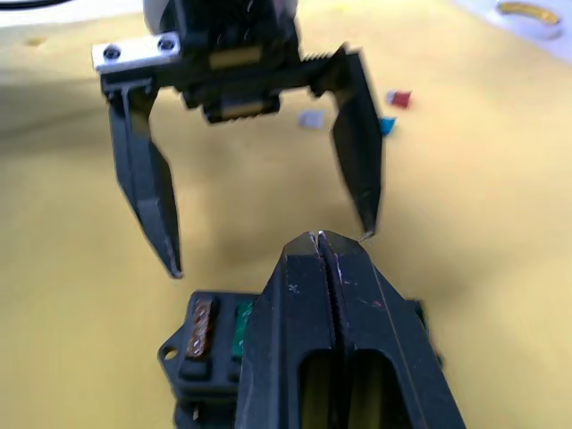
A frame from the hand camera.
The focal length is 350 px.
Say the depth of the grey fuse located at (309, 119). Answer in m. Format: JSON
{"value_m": 0.232}
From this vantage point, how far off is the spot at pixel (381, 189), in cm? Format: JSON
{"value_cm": 13.4}
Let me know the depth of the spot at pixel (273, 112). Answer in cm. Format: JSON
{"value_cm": 16.1}
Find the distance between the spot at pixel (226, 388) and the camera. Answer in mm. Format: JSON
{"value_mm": 110}
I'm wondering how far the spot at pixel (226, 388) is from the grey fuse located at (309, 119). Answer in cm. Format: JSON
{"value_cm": 17.2}
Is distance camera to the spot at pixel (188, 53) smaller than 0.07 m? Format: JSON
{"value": false}
